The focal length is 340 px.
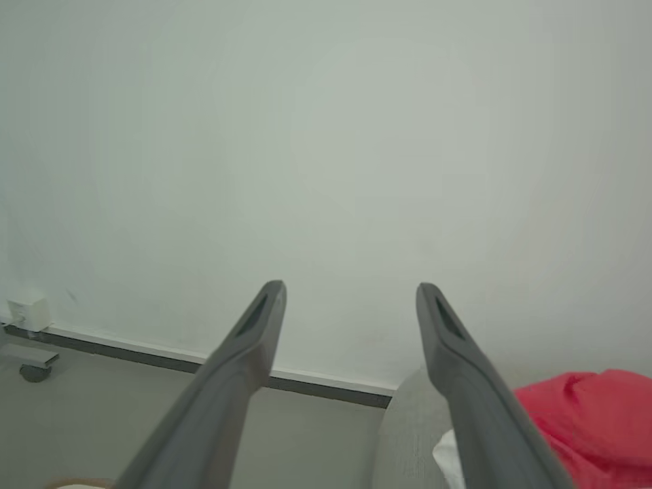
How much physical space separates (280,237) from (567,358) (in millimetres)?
654

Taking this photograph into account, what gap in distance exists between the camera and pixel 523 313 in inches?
24.55

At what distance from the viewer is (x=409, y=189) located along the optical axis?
2.010 feet

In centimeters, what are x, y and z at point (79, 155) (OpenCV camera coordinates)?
(-54.3, -19.6, 77.8)

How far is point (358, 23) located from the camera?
1.828ft

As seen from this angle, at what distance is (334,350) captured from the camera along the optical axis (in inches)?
30.29

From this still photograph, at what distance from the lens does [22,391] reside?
2.723ft

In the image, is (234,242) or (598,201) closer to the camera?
(598,201)

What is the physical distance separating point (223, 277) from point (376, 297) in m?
0.353

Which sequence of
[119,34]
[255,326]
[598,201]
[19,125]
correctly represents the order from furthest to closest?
1. [19,125]
2. [119,34]
3. [598,201]
4. [255,326]

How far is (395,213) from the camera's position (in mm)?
633

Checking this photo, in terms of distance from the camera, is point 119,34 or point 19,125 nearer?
point 119,34

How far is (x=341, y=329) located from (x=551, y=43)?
643mm

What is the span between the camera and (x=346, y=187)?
0.643 metres

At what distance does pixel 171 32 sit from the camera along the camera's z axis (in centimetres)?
64.1

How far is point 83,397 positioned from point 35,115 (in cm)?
66.3

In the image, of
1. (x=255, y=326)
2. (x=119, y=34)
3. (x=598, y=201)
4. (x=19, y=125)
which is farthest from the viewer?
(x=19, y=125)

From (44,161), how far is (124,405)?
0.600m

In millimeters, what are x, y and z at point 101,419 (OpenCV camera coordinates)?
(-517, 402, 759)

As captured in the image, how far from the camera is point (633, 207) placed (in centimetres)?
51.6

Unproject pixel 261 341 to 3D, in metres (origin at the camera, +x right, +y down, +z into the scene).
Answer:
(-0.017, 0.026, 0.087)

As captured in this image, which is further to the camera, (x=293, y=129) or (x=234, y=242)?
(x=234, y=242)

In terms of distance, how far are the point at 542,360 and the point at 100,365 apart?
1.119 metres
